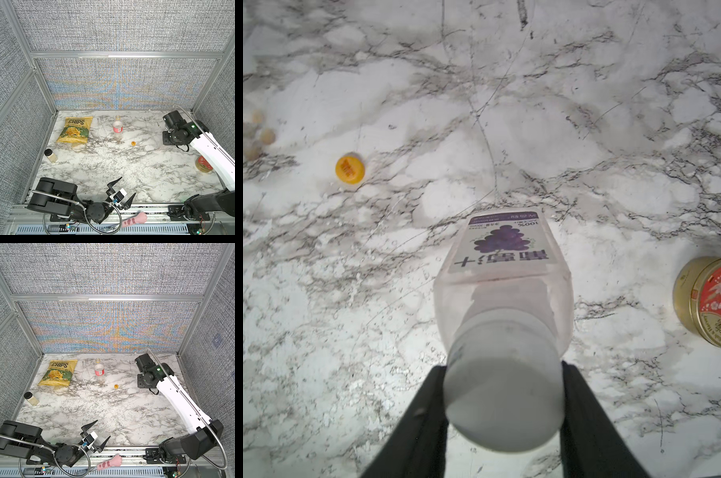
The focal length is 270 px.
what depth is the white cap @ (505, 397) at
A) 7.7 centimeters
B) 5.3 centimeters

A) 7.7 centimeters

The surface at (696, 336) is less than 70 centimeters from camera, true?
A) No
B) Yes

B) Yes

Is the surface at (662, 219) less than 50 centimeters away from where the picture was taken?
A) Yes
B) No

A) Yes

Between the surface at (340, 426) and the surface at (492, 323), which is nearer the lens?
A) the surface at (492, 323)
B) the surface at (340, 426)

A) the surface at (492, 323)

